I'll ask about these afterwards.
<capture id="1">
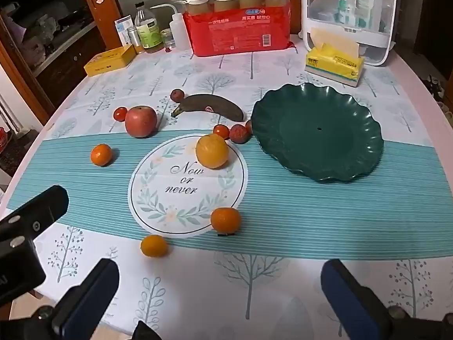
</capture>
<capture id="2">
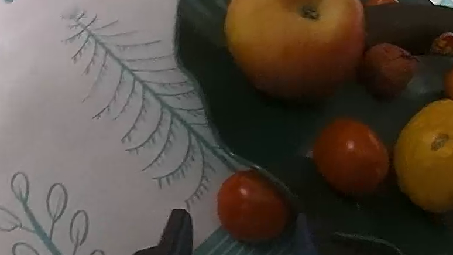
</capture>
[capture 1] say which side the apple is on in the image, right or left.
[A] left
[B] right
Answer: [A] left
